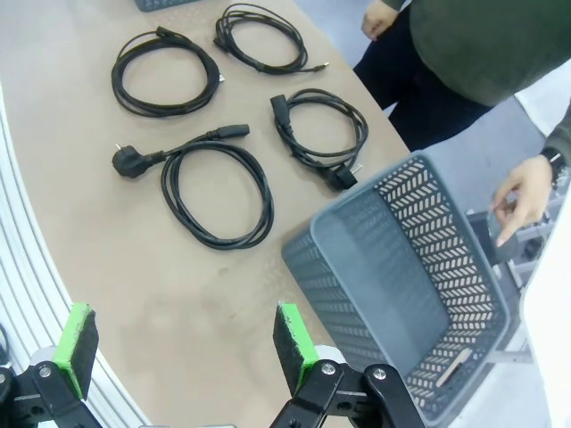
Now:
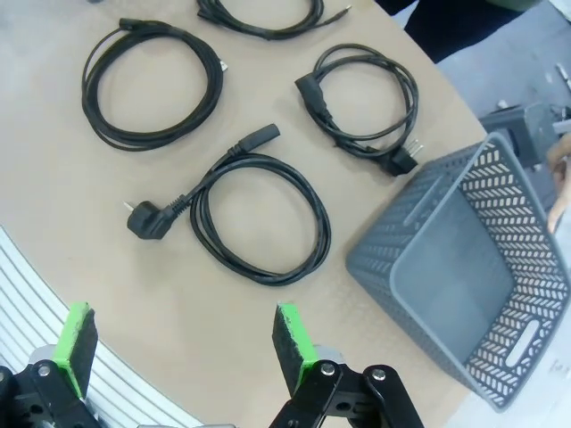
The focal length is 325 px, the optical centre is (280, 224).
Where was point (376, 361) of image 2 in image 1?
hidden
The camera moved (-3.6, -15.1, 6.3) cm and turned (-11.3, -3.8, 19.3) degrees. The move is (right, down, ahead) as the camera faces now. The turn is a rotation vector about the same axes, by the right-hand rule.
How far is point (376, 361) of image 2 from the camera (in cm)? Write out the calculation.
Same point in image 1: hidden, so can't triangulate
Estimated depth ≈ 34.5 cm
